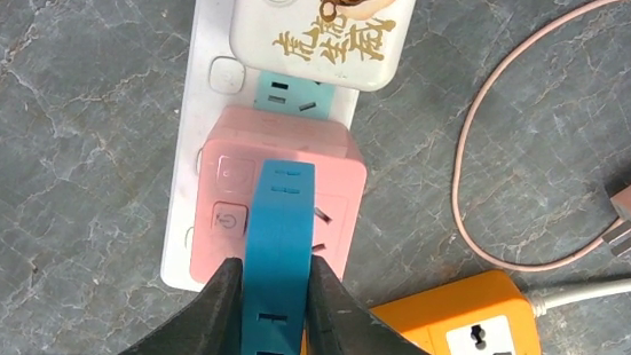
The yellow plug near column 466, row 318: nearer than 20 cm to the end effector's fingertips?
Yes
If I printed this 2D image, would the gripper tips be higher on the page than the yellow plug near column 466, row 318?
Yes
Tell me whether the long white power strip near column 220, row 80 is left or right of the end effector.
left
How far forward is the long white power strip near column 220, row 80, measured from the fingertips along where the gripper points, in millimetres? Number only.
102
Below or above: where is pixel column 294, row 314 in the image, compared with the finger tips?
Below
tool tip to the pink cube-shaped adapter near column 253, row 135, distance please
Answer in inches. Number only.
2.2
